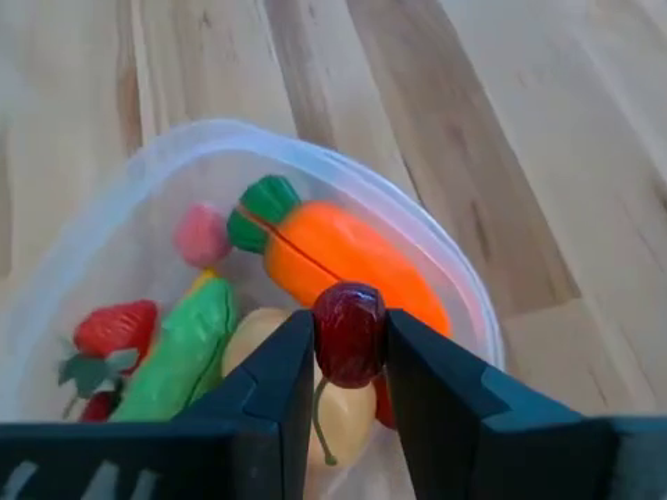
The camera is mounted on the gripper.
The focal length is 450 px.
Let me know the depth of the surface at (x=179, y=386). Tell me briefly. Somewhere near 15.1 cm.
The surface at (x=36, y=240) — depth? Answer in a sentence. It's about 24.9 cm away.
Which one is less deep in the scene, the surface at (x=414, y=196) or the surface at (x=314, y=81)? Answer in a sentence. The surface at (x=414, y=196) is closer.
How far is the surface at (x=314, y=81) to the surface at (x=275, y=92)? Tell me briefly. Best guess: 2.1 cm.
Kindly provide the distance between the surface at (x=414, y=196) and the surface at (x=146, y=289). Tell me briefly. 13.7 cm
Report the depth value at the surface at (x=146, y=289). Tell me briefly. Depth: 22.0 cm.
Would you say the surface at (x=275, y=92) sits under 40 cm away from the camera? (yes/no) yes
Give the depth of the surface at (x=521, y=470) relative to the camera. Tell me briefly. Looks like 5.0 cm.
